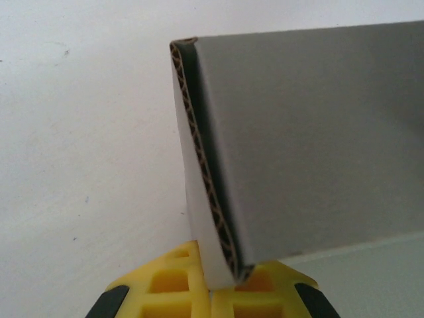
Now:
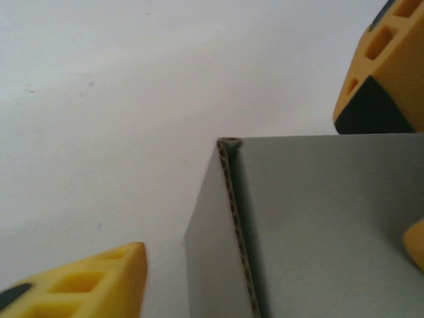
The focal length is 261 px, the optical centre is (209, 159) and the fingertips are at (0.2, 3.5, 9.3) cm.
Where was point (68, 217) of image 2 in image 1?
[50, 192]
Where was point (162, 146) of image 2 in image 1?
[147, 115]
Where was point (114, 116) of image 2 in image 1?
[94, 85]
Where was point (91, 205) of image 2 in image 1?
[75, 178]
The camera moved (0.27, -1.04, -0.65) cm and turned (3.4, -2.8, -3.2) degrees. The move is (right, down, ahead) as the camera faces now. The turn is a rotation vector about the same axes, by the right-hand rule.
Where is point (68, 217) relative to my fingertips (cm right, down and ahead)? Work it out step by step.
Same point in image 1: (50, 192)
Lens distortion: small
Without the rotation = (50, 192) rotated by (-3.4, 2.8, 3.2) degrees = (64, 198)
Parallax in y = 198 − 217 = -19 px
Pixels from centre = 198 − 159 = 39 px
Depth = (focal length × move down − pixels from centre × move ahead) / parallax = (261 × (-1.04) − 39 × (-0.65)) / (-19) = (-271.44 − (-25.35)) / (-19) = -246.09 / (-19) = 13.0 cm
Right of the camera = (x − centre x) × depth / focal length = (68 − 209) × 13.0 / 261 = -7.0 cm
Down from the camera = (y − centre y) × depth / focal length = (217 − 159) × 13.0 / 261 = 2.9 cm
From the fingertips = (right, down, depth) − fingertips = (-7.0, 2.9, 13.0) − (0.2, 3.5, 9.3) = (-7.2, -0.6, 3.7) cm
Between the fingers? no
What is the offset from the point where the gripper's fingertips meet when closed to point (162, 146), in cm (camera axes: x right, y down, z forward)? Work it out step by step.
Same point in image 1: (147, 115)
Lens distortion: small
Without the rotation = (147, 115) rotated by (-3.4, 2.8, 3.2) degrees = (163, 128)
Parallax in y = 128 − 146 = -18 px
Pixels from centre = 128 − 159 = -31 px
Depth = (focal length × move down − pixels from centre × move ahead) / parallax = (261 × (-1.04) − (-31) × (-0.65)) / (-18) = (-271.44 − 20.15) / (-18) = -291.59 / (-18) = 16.2 cm
Right of the camera = (x − centre x) × depth / focal length = (162 − 209) × 16.2 / 261 = -2.9 cm
Down from the camera = (y − centre y) × depth / focal length = (146 − 159) × 16.2 / 261 = -0.8 cm
From the fingertips = (right, down, depth) − fingertips = (-2.9, -0.8, 16.2) − (0.2, 3.5, 9.3) = (-3.1, -4.3, 6.9) cm
Between the fingers? no
